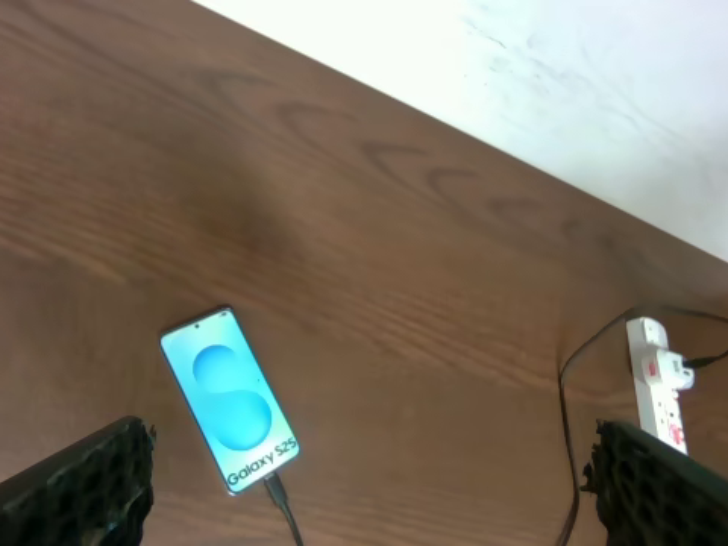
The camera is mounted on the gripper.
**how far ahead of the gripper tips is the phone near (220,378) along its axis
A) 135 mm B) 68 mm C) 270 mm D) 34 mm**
C

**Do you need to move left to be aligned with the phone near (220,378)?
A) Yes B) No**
A

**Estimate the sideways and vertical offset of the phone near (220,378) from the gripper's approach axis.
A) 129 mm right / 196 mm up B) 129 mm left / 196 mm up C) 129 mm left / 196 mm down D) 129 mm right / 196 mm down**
C

